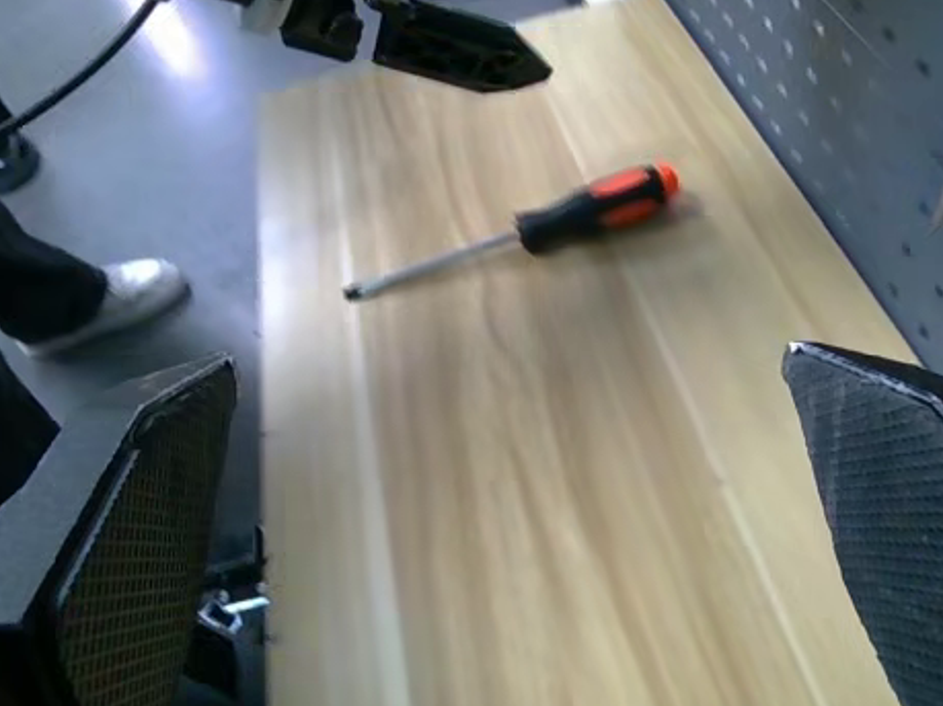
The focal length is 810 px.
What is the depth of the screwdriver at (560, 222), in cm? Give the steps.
Physical span ≈ 18.0 cm
Endpoints: (350, 299), (677, 180)
Apparent span = sqrt((677 - 350)^2 + (299 - 180)^2) = 348 px
Distance from the camera = focal length * physical span / apparent span = 810 * 18.0 / 348 = 41.9 cm
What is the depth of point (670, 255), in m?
0.404
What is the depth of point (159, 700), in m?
0.075
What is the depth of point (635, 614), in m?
0.296
